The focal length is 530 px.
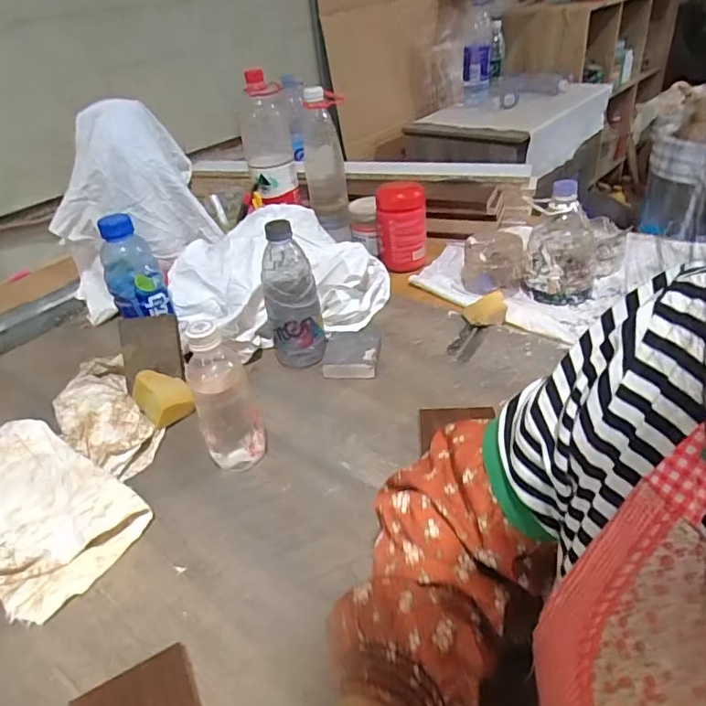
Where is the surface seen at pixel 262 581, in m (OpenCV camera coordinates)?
(-0.080, 0.200, 0.469)

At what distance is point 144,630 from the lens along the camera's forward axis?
1.439 ft

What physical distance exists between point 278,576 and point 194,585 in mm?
74

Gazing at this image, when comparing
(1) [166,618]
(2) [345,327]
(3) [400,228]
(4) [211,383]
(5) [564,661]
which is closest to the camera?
(5) [564,661]

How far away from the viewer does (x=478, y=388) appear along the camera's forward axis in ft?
2.153

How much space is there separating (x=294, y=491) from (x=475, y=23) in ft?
6.845

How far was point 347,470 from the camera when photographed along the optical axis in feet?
1.862

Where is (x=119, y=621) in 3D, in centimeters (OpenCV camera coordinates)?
(-19.5, 22.4, 44.6)

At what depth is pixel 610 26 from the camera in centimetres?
222.9

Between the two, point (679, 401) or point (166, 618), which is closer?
point (679, 401)

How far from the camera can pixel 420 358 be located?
2.382 ft

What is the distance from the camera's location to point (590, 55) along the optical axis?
2200mm

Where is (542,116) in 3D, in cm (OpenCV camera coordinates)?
(59.0, -73.5, 166.1)

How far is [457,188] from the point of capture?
1.061m

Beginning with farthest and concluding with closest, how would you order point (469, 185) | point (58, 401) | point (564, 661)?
1. point (469, 185)
2. point (58, 401)
3. point (564, 661)

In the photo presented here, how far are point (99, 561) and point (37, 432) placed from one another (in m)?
0.156

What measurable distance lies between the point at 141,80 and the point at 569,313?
2.920 feet

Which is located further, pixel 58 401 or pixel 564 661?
pixel 58 401

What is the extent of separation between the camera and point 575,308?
0.795 metres

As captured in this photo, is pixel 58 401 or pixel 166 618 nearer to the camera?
pixel 166 618

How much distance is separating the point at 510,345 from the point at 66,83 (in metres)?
0.963

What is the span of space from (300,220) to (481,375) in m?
0.393

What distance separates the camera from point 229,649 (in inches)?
16.57
